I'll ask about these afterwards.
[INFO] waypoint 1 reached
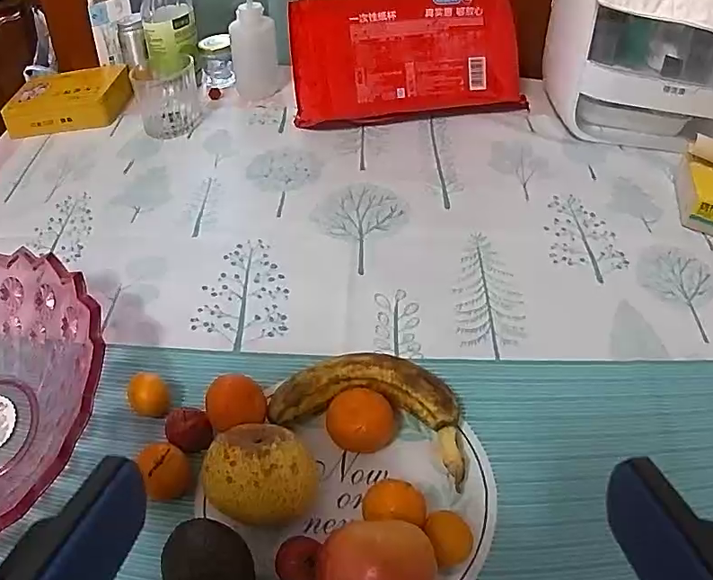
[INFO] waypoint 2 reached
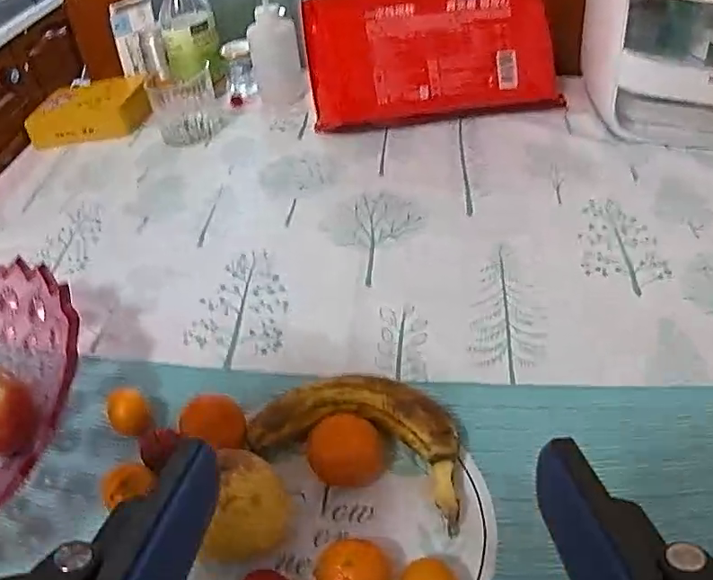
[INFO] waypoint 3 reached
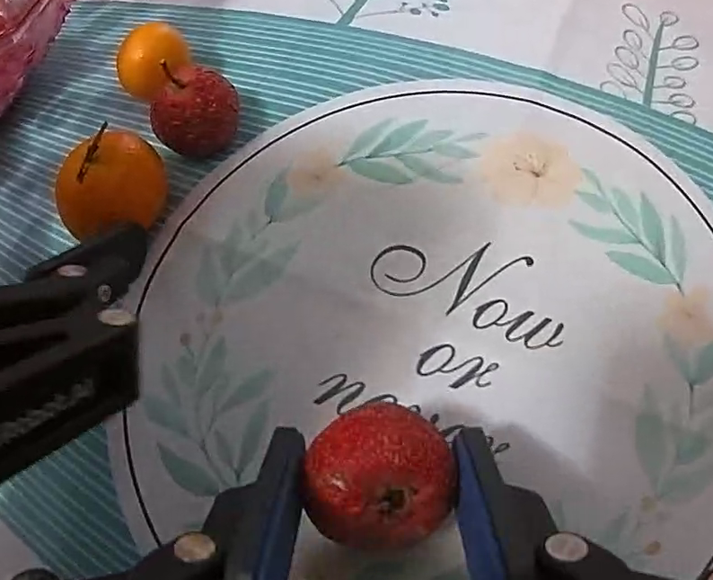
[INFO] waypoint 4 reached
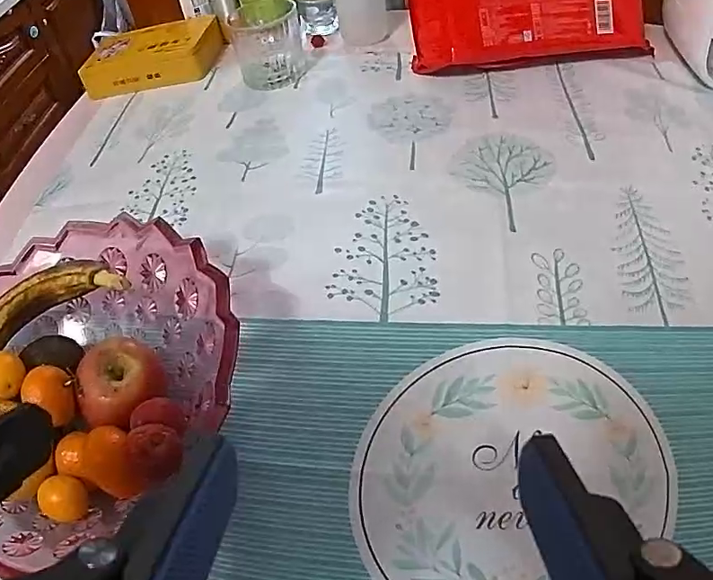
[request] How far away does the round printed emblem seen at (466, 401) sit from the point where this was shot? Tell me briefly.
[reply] It's about 34.6 cm away.
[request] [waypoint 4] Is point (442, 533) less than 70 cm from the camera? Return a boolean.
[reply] True
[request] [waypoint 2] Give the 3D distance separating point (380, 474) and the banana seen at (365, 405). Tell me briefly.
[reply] Just about 4.6 cm.
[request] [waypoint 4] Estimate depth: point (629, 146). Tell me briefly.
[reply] Around 47.4 cm.
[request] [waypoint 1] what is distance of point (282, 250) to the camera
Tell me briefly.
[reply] Looks like 51.2 cm.
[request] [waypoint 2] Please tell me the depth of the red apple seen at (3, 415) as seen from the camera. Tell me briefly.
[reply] That's 32.8 cm.
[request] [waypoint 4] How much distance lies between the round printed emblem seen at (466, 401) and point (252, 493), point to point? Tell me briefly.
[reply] 15.0 cm or so.
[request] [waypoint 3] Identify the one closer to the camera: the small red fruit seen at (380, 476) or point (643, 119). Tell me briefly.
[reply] That's the small red fruit seen at (380, 476).
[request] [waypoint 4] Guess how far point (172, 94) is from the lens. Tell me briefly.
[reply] Close to 63.6 cm.
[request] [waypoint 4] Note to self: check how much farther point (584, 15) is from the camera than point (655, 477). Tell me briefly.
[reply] 22.9 cm farther.
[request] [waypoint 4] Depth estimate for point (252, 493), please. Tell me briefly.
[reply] About 32.6 cm.
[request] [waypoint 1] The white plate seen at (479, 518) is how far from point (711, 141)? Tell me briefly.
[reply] About 47.8 cm apart.
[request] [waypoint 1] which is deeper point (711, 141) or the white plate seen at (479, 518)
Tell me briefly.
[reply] Point (711, 141).
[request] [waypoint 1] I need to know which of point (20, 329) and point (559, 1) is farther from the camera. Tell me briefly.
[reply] That's point (559, 1).
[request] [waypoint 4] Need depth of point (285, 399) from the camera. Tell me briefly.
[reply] I'd estimate 36.4 cm.
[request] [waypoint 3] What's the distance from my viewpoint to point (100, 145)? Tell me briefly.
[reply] I'd say 15.8 cm.
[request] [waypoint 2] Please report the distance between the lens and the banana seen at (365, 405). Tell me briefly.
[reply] The banana seen at (365, 405) sits about 33.9 cm away.
